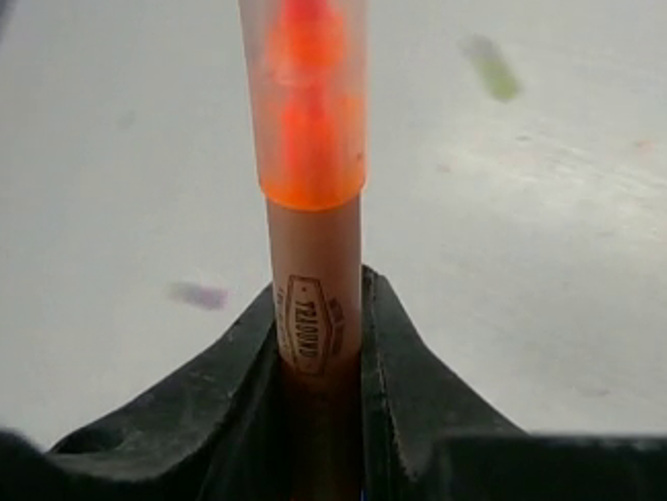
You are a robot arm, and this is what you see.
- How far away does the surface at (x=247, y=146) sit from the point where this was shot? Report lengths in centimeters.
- It's about 53.4 centimeters away.
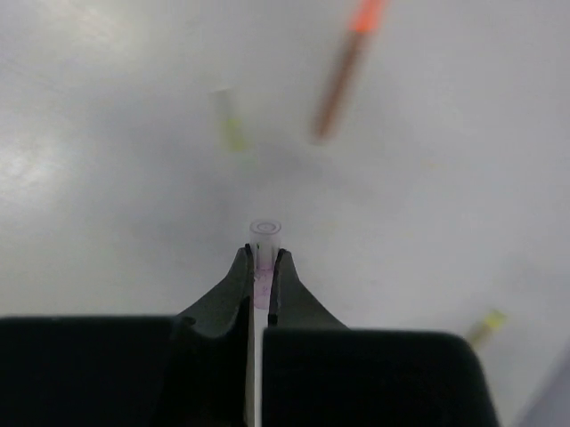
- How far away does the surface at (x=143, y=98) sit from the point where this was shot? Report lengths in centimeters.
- It's about 20.8 centimeters away.
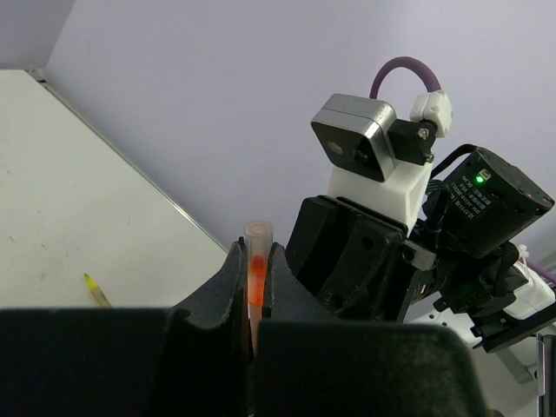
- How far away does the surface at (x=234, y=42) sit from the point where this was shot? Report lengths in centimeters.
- It's about 62.0 centimeters away.
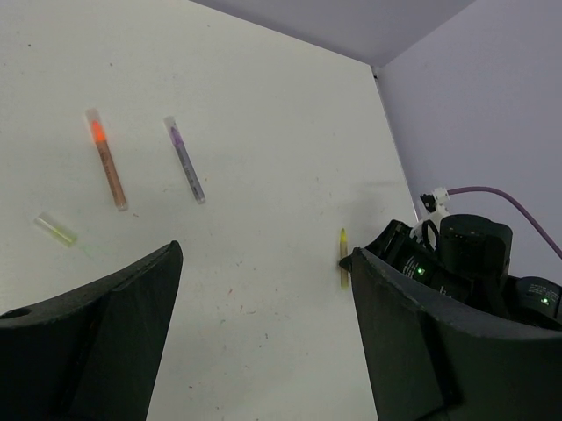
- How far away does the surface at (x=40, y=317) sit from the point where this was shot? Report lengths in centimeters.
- It's about 7.1 centimeters away.
